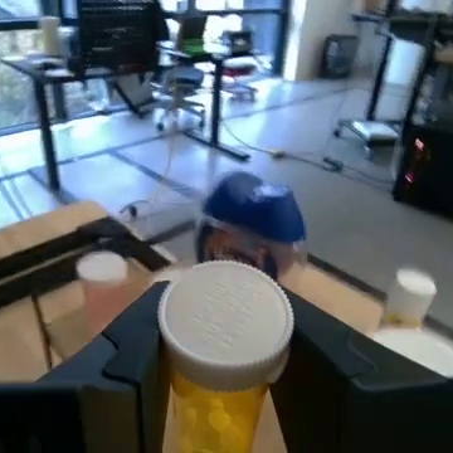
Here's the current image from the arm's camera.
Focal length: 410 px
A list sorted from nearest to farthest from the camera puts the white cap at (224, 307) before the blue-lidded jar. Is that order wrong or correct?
Correct.
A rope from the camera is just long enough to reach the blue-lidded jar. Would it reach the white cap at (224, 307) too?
Yes.
